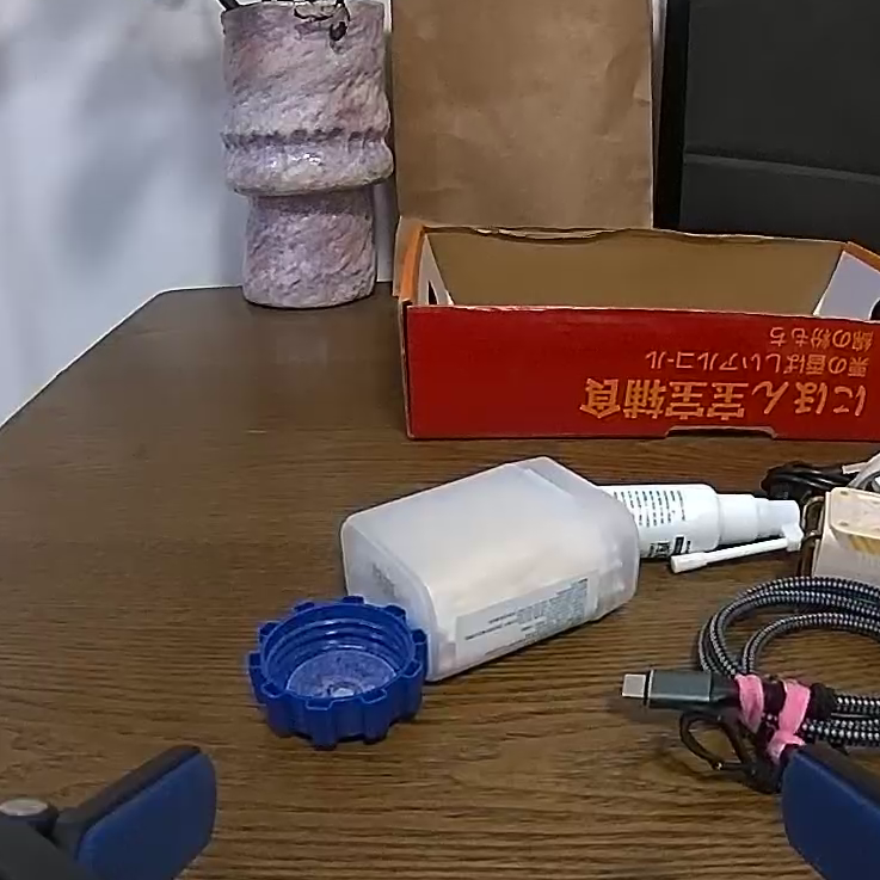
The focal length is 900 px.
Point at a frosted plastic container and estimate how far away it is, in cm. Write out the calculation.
Location: (503, 558)
Opposite edges: (379, 602), (632, 518)
Span in the image = √((632 − 379)² + (602 − 518)²) = 267 px
True span ≈ 8.9 cm
Depth = focal length × true span / span in the image = 900 × 8.9 / 267 = 30.0 cm
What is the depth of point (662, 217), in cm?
67.1
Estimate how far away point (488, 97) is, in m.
0.634
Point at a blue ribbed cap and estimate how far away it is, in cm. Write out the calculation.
Location: (337, 671)
Opposite edges: (250, 681), (426, 664)
Span in the image = √((426 − 250)² + (681 − 664)²) = 177 px
True span ≈ 5.2 cm
Depth = focal length × true span / span in the image = 900 × 5.2 / 177 = 26.4 cm
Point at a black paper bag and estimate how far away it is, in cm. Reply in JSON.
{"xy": [828, 56], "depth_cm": 56.7}
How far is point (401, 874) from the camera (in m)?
0.216
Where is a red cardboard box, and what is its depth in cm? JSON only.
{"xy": [522, 331], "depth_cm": 41.7}
